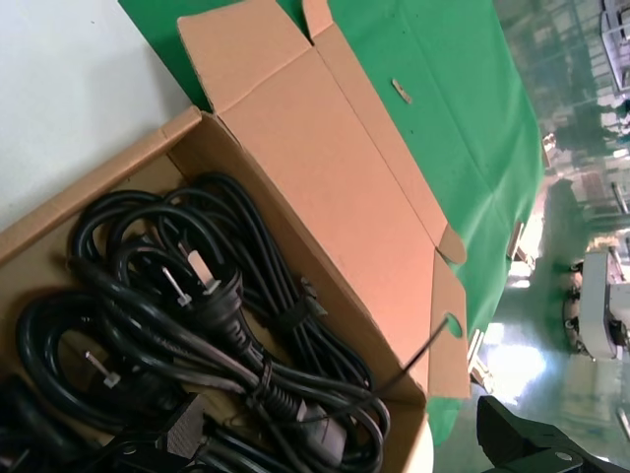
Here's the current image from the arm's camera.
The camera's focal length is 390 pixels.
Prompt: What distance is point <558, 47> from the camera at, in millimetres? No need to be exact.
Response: 3985 millimetres.

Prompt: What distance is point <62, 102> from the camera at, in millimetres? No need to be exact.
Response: 192 millimetres.

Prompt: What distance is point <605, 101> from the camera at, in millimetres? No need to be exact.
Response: 4977 millimetres.

